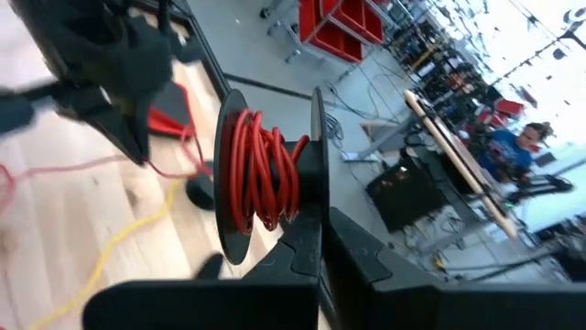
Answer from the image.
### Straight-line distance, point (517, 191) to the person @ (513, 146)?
0.80 m

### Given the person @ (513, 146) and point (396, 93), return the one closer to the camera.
The person @ (513, 146)

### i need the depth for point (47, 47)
0.20 m

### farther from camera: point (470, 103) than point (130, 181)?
Yes

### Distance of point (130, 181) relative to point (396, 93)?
5.53 m

